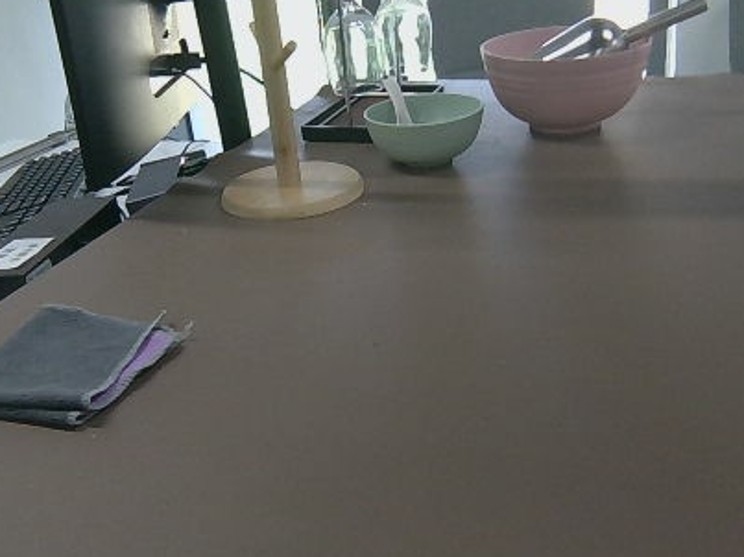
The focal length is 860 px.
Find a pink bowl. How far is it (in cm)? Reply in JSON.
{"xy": [558, 94], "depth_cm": 95.2}
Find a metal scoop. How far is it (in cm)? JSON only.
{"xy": [591, 37], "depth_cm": 99.5}
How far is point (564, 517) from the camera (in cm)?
42.8
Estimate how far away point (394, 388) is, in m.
0.549
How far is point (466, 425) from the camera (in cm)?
50.5
